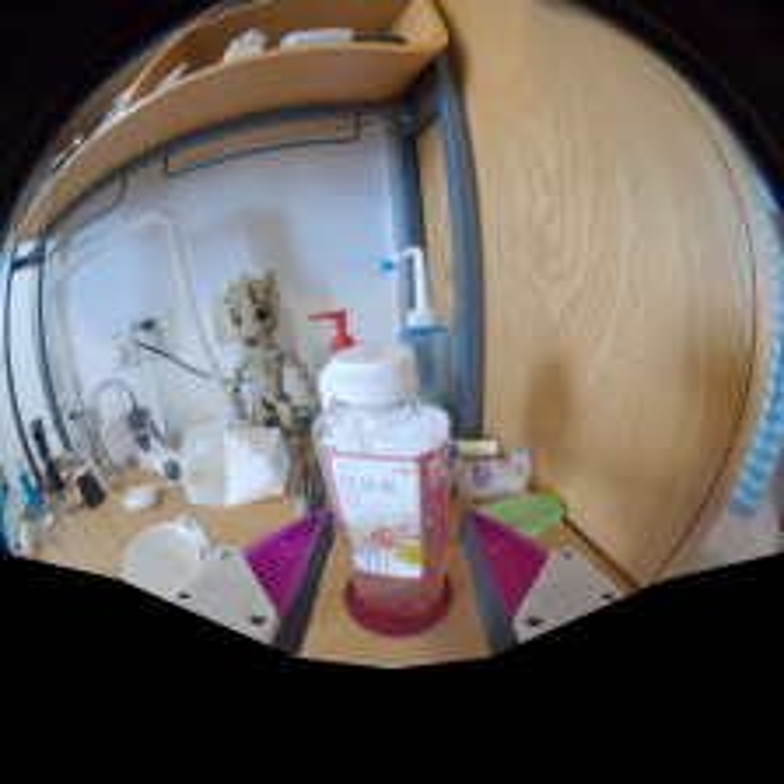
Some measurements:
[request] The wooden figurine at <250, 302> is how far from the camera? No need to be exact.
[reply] The camera is 31 centimetres from the wooden figurine at <250, 302>.
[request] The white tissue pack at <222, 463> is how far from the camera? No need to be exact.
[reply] The depth is 30 centimetres.
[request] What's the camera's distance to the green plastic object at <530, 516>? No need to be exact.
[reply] Maybe 25 centimetres.
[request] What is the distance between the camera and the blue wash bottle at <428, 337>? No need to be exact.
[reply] It's 36 centimetres away.
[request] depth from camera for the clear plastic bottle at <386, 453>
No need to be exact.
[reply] 12 centimetres, roughly.
